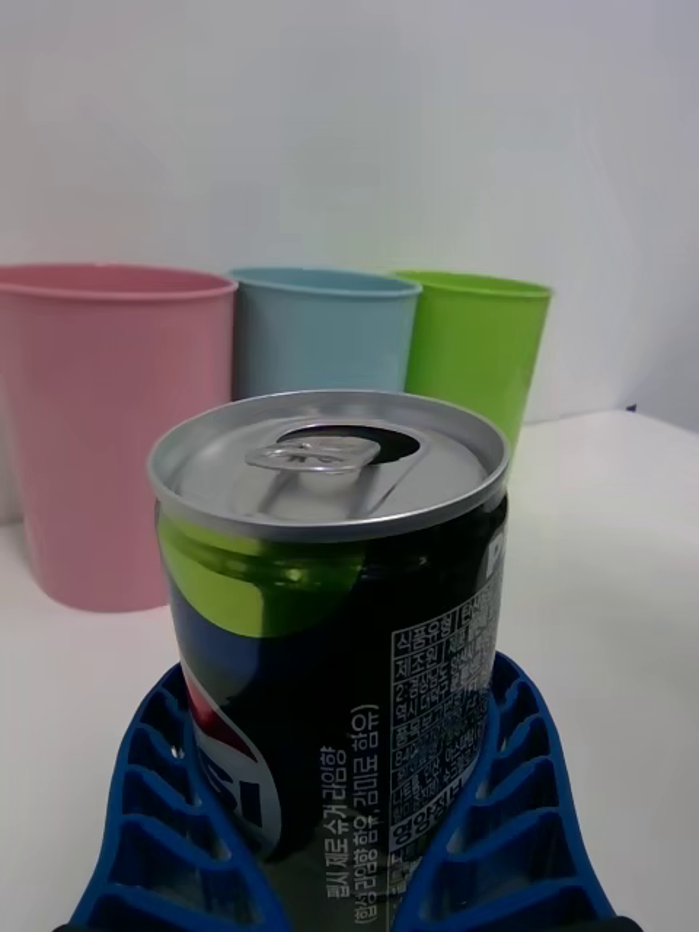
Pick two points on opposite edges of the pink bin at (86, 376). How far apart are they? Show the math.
Physical span ~ 26.9 cm
Opposite edges: (118, 265), (118, 610)
Span in the image = 610 - 265 = 345 px
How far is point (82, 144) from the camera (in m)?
0.421
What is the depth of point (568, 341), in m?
0.837
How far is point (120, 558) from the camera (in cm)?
39.6
